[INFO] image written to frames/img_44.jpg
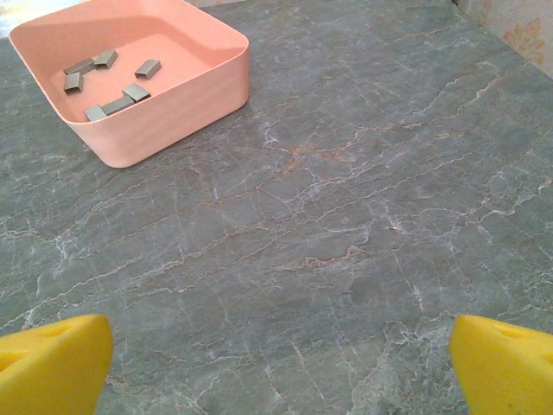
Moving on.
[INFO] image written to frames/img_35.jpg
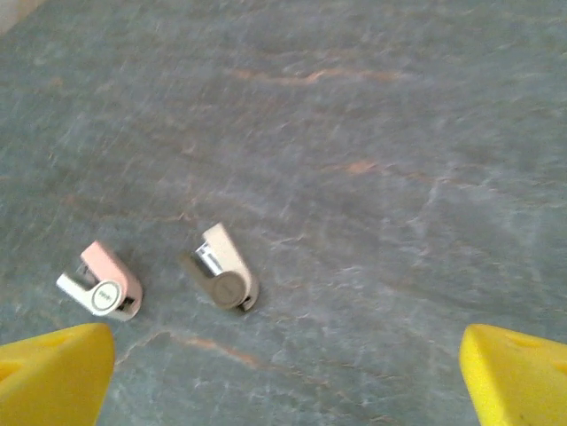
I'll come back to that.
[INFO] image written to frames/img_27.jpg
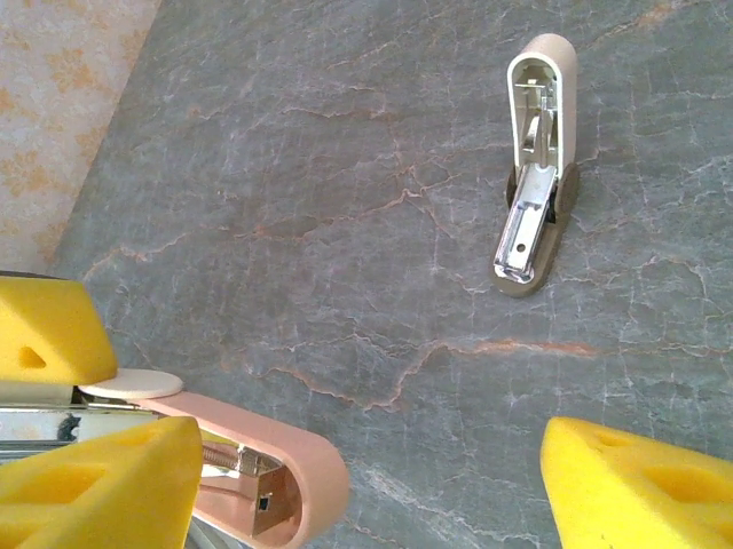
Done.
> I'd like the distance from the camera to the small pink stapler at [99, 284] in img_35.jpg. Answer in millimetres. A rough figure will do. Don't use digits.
two hundred fifty-three millimetres
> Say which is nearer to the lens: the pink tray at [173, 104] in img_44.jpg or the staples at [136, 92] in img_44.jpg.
the pink tray
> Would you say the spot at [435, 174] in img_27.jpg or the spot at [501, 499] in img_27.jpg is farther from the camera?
the spot at [435, 174] in img_27.jpg
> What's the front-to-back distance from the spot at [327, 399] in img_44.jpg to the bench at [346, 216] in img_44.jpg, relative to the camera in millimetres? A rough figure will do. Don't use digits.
fifty-five millimetres
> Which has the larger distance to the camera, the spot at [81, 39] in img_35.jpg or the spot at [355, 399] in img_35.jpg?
the spot at [81, 39] in img_35.jpg
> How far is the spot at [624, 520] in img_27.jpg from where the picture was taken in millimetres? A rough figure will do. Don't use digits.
sixty-five millimetres
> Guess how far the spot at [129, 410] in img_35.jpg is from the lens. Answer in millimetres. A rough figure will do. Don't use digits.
two hundred thirty-seven millimetres
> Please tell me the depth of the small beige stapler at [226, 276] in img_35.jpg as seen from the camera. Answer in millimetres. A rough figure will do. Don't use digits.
two hundred thirty-eight millimetres
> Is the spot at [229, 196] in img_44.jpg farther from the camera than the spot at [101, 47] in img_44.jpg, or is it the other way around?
the spot at [101, 47] in img_44.jpg
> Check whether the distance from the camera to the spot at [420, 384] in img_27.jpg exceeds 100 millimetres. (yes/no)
yes
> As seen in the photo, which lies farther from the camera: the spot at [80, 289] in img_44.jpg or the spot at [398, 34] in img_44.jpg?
the spot at [398, 34] in img_44.jpg
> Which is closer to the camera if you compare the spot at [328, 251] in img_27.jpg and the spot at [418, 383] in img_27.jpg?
the spot at [418, 383] in img_27.jpg
